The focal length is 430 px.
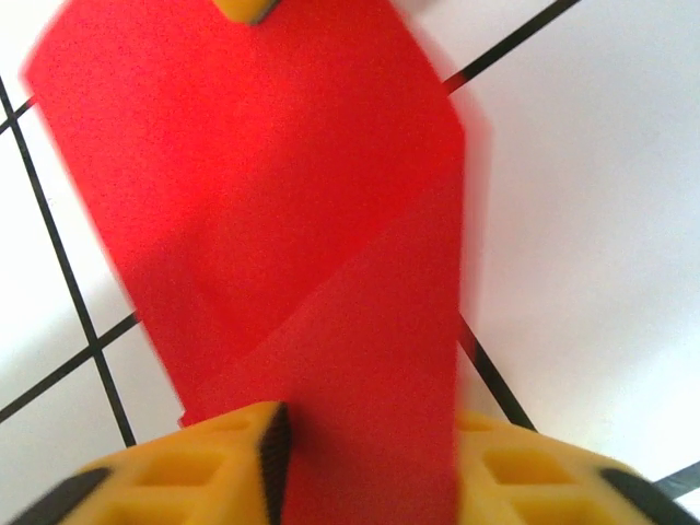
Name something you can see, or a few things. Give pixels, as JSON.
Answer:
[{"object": "paper", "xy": [273, 186]}]

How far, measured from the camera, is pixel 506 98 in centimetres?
10.6

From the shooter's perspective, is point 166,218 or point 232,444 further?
point 166,218

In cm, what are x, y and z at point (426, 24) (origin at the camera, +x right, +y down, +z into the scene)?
(2.1, -6.4, 11.5)

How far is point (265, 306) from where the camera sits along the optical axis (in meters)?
0.12

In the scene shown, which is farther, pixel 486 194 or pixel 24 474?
pixel 24 474

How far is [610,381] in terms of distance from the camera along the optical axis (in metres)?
0.09

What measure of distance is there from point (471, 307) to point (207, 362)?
0.07 meters

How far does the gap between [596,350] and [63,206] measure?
0.548 ft

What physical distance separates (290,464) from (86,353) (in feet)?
0.27

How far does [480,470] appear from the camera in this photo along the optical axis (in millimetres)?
63

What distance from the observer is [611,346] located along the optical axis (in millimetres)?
91

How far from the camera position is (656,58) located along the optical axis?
9.6cm

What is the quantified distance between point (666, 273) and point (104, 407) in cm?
15.3

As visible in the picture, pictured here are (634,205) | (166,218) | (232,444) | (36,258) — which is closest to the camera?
(232,444)

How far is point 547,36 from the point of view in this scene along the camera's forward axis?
104mm

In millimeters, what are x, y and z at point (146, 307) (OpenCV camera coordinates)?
(-61, 13, 131)

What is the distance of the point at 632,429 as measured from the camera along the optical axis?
88mm
